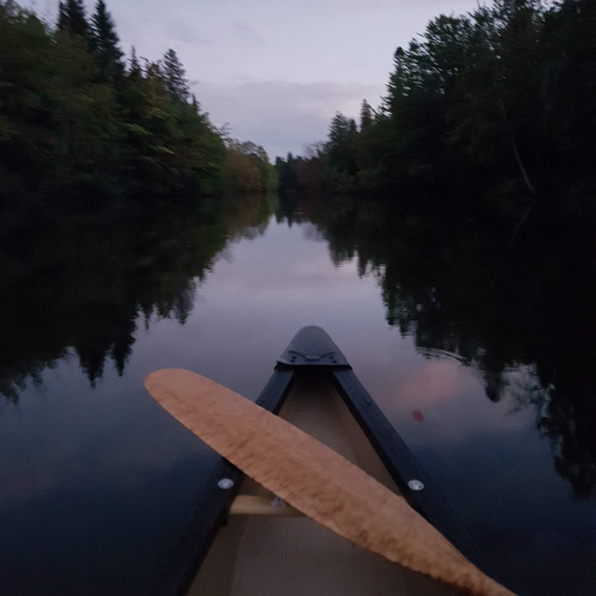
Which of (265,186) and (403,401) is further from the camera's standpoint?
(265,186)

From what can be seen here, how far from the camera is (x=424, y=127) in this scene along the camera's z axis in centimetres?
2830

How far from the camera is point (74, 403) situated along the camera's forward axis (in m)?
3.66

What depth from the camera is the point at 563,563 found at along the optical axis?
2195mm

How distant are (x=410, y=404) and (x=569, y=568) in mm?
1639

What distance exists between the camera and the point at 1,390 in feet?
12.6

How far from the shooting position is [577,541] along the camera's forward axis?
2.32m

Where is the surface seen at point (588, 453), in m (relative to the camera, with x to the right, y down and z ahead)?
(1.84, 0.98, 3.05)

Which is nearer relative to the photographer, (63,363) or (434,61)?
(63,363)

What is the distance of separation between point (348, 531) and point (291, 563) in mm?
485

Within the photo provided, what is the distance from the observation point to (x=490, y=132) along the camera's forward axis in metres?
20.1

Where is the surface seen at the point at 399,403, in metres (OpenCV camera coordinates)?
(0.78, 0.82, 3.73)

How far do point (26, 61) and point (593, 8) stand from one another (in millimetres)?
18961

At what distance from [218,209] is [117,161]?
5.90 metres

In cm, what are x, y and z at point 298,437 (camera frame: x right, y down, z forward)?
(0, 62, 213)

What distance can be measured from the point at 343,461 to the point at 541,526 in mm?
1222

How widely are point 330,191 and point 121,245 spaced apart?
49923mm

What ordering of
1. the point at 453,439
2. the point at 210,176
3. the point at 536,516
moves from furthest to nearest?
the point at 210,176
the point at 453,439
the point at 536,516

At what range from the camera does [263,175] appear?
7625cm

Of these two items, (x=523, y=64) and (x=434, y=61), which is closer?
(x=523, y=64)

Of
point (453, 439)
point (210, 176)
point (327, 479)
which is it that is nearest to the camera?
point (327, 479)

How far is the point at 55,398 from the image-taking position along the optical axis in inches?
147

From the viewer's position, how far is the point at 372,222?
18.7 meters
